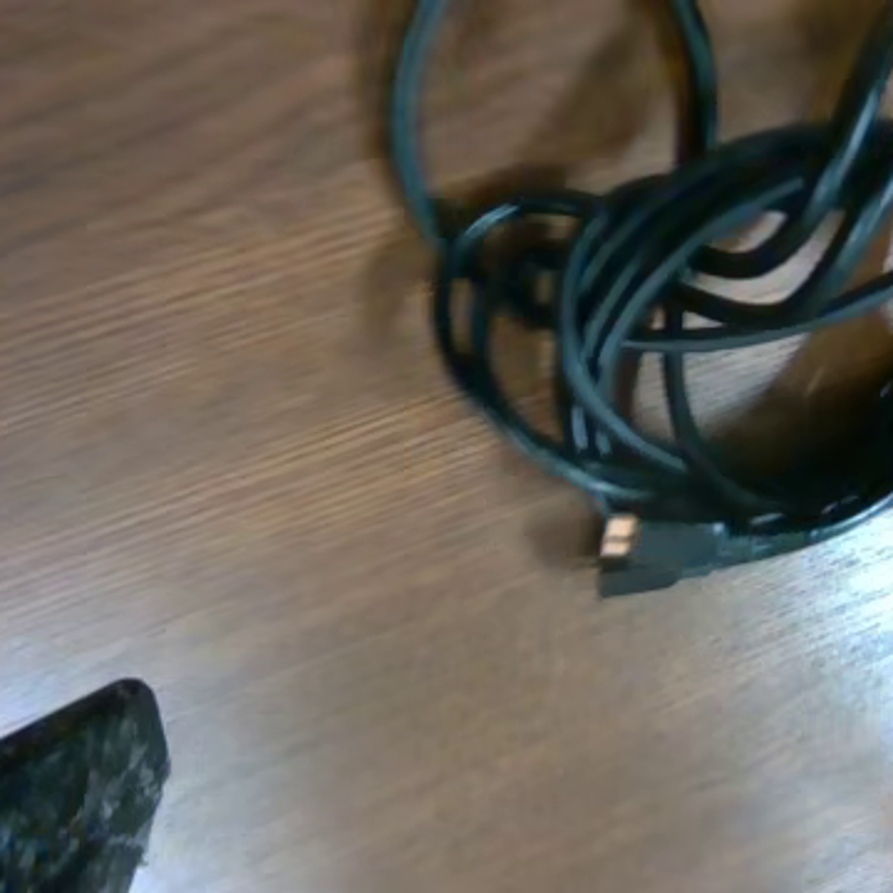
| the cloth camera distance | no cloth visible |
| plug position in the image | (638, 551) |
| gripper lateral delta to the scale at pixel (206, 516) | not in this picture |
